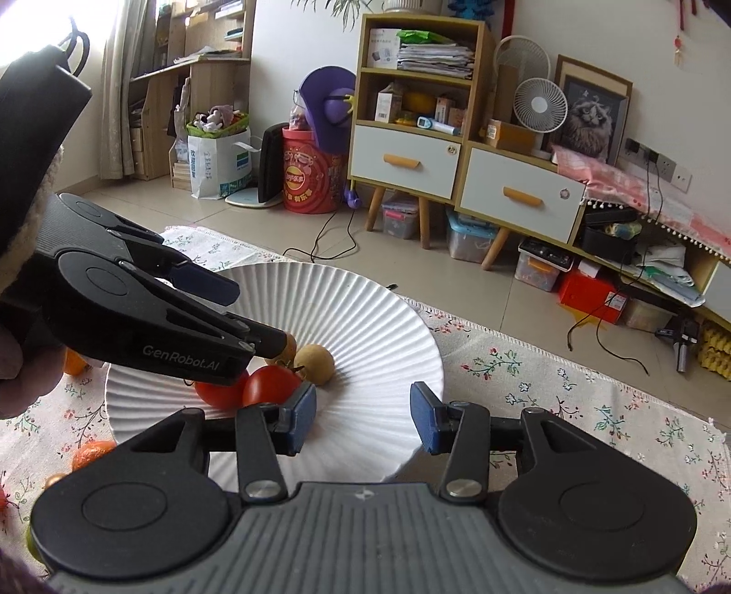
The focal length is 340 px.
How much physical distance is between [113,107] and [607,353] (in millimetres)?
2644

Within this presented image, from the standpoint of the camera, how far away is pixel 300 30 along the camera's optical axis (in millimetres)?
1094

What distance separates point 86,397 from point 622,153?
1.431 m

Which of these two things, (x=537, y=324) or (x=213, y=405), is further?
(x=537, y=324)

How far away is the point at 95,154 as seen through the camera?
5.082ft

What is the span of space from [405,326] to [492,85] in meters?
1.022

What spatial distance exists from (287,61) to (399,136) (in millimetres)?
783

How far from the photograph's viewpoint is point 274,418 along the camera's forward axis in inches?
3.80

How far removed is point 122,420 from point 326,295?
0.575 ft

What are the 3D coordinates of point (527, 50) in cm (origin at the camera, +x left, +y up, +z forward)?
(-55.3, 87.0, 78.8)

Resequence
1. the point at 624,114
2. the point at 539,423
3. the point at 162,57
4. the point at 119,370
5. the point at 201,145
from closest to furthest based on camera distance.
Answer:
1. the point at 539,423
2. the point at 119,370
3. the point at 624,114
4. the point at 201,145
5. the point at 162,57

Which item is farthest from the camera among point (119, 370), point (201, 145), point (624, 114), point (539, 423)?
point (201, 145)

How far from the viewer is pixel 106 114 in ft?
4.520

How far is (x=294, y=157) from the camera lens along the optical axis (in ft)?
3.971

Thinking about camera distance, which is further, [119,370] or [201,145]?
[201,145]

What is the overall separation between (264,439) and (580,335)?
1008 mm

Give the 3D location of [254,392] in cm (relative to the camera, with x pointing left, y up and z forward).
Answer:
(6.0, -4.5, 17.8)

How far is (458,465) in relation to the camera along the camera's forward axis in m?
0.064

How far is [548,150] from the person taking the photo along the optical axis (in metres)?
0.906

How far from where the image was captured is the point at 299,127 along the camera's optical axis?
3.935 feet

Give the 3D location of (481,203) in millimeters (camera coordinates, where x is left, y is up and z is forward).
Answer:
(-360, 327, 957)

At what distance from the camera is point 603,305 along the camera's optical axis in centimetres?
89.4

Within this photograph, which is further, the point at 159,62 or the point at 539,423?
the point at 159,62
